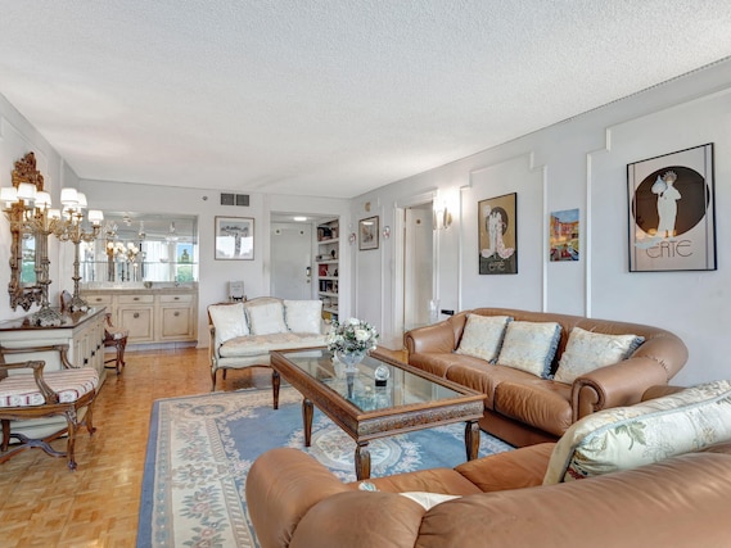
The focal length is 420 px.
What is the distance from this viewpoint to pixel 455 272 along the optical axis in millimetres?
5063

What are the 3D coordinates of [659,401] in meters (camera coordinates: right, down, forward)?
(0.82, 0.35, 1.17)

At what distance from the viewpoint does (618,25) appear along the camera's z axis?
2230 mm

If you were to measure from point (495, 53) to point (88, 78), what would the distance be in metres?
2.68

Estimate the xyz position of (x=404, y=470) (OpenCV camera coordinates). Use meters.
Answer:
(0.23, 1.17, 2.52)

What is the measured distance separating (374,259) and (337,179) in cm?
153

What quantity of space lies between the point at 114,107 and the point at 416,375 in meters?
3.13

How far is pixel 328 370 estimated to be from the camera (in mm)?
3001

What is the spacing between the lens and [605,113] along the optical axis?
335 centimetres

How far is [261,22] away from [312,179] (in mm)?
3882

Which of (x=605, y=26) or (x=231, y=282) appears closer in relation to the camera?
(x=605, y=26)

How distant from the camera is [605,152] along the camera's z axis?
335cm

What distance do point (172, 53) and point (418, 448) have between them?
292cm

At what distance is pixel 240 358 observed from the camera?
13.8 feet

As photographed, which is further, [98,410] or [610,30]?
[98,410]

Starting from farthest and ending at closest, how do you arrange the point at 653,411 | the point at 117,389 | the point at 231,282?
the point at 231,282, the point at 117,389, the point at 653,411

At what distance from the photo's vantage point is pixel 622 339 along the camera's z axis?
2.78 meters

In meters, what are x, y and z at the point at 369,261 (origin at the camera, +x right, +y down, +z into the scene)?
(0.07, -0.22, 7.15)

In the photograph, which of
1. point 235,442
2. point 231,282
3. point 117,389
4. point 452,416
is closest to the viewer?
point 452,416

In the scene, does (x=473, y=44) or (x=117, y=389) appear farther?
(x=117, y=389)

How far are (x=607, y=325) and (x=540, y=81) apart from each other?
1819 millimetres

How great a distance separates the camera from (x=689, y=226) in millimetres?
2787

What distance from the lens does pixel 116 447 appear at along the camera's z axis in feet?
9.48
